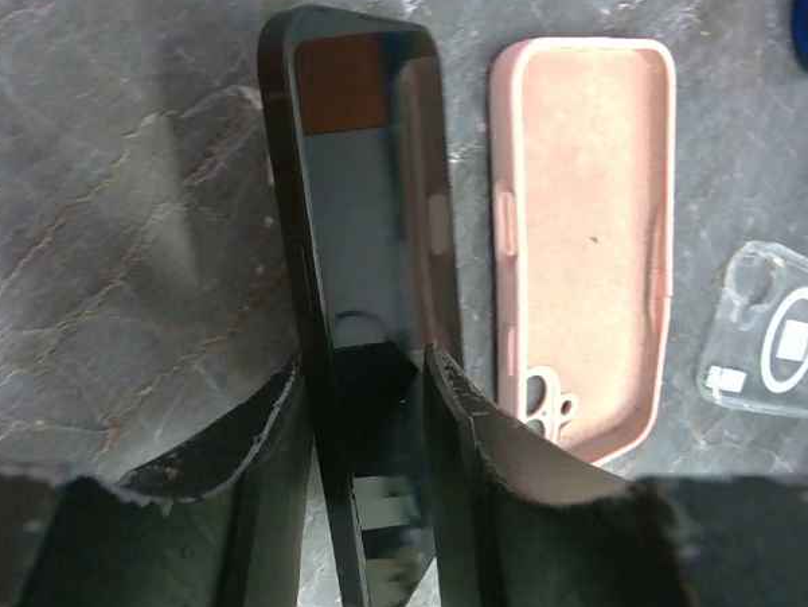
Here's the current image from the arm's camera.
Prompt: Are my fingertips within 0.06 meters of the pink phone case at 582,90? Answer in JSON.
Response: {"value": false}

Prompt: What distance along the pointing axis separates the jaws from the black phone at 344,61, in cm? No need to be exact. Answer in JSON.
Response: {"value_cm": 3}

